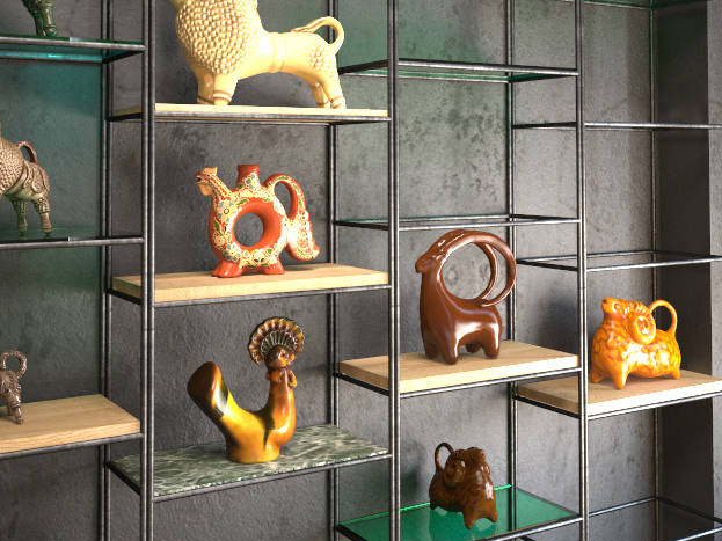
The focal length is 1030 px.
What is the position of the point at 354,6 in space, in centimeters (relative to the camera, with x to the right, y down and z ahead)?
(-2, -60, 229)

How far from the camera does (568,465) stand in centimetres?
271

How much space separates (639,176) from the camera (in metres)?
2.75

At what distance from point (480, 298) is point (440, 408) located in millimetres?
312

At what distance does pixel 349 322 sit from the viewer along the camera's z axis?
2.35 meters

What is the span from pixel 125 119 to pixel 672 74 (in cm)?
152

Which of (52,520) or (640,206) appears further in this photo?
(640,206)

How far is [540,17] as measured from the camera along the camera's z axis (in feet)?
8.35

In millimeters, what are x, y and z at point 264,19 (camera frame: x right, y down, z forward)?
(-209, -540, 2184)

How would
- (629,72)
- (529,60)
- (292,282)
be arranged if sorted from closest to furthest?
1. (292,282)
2. (529,60)
3. (629,72)

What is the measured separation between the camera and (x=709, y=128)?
250 centimetres

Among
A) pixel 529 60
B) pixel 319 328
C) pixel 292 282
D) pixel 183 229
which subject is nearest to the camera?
pixel 292 282

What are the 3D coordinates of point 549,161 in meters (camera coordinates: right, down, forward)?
(0.48, -0.28, 2.60)

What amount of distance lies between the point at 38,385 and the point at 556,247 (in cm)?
129

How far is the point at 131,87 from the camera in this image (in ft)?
6.77

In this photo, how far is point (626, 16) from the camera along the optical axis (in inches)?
106

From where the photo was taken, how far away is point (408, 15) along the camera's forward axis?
2.36 m

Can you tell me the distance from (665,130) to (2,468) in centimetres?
179

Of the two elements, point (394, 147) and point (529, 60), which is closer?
point (394, 147)

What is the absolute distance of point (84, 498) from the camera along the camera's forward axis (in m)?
2.10

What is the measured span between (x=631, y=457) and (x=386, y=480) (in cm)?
77

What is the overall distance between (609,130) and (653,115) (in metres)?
0.17

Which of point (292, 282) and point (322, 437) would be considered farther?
point (322, 437)
